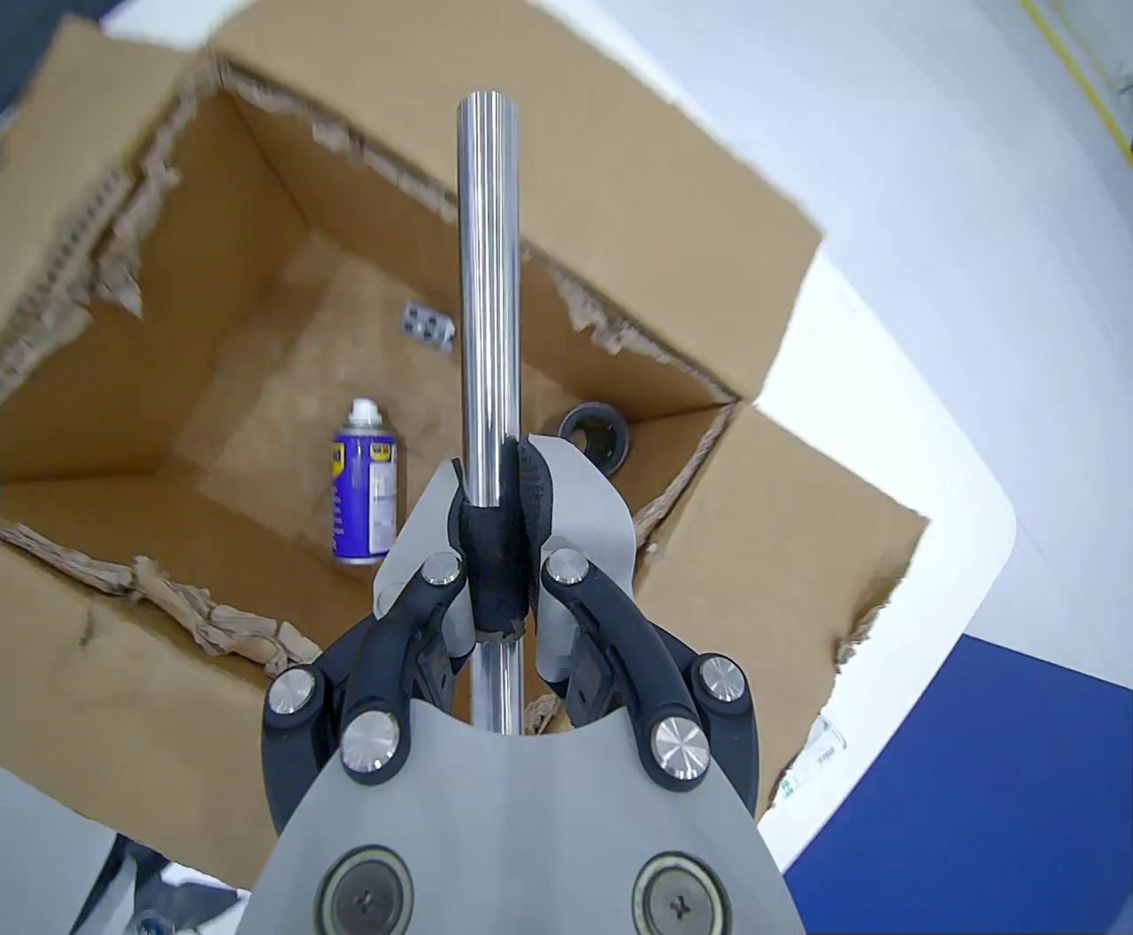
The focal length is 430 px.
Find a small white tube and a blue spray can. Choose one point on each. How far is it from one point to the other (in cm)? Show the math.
Small white tube: at (814, 753), depth ≈ 36.8 cm
Blue spray can: at (362, 495), depth ≈ 29.8 cm
Gap across the image ≈ 44.9 cm
Depth gap = 36.8 − 29.8 = 7.0 cm
Distance = √(gap across the image² + depth gap²) = √(44.9² + 7.0²) = 45.4 cm
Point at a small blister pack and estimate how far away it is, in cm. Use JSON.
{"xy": [428, 326], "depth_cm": 32.9}
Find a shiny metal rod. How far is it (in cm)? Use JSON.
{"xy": [487, 266], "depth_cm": 10.6}
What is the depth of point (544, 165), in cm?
19.9
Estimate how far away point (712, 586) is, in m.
0.211
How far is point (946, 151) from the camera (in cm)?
62.9
